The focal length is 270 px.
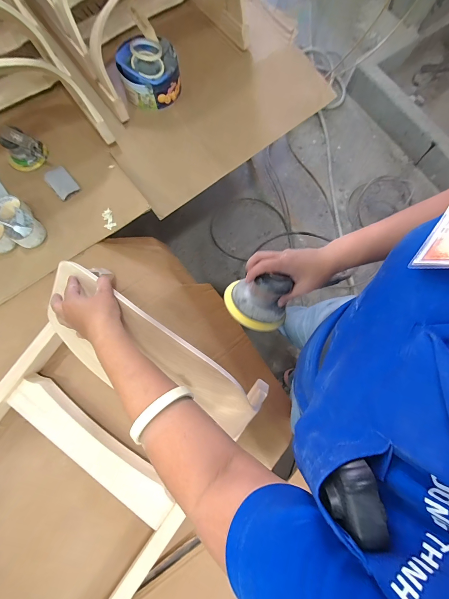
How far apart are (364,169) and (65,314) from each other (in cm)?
168.9

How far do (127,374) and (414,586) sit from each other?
0.29 m

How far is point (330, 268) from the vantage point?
16.21 inches

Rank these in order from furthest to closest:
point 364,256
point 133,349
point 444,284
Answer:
point 364,256, point 133,349, point 444,284

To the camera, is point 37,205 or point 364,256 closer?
point 364,256

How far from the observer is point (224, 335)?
721mm

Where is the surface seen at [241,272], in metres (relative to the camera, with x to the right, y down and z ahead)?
(0.087, -0.144, 1.385)

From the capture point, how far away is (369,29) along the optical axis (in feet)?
4.95

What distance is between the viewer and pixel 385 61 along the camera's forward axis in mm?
1443

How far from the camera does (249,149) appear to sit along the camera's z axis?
35.42 inches

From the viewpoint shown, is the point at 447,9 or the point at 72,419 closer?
the point at 72,419

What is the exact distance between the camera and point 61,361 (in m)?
0.67

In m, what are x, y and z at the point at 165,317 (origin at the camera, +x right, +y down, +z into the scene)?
(-0.152, 0.046, 0.682)

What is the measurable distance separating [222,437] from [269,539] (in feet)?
0.38

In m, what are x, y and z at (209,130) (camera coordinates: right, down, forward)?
(-0.051, -0.570, 0.894)

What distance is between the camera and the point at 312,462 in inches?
7.38

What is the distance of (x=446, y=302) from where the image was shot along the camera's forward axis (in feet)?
0.65

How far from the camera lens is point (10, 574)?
0.56 m

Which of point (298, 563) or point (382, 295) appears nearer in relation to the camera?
point (298, 563)

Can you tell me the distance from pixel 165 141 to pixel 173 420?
891mm

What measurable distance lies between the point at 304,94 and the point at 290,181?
603 mm

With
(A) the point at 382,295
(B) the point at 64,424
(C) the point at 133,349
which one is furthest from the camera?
(B) the point at 64,424

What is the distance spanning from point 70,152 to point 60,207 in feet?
0.61
